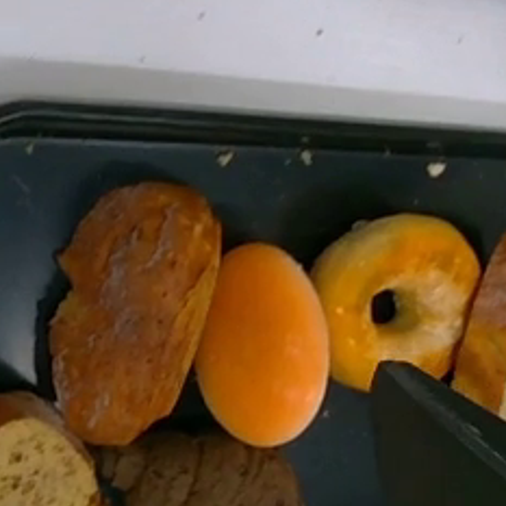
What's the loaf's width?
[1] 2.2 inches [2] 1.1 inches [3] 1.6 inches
1

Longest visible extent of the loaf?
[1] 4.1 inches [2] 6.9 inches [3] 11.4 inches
1

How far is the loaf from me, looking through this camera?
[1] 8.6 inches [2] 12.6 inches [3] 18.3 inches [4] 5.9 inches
2

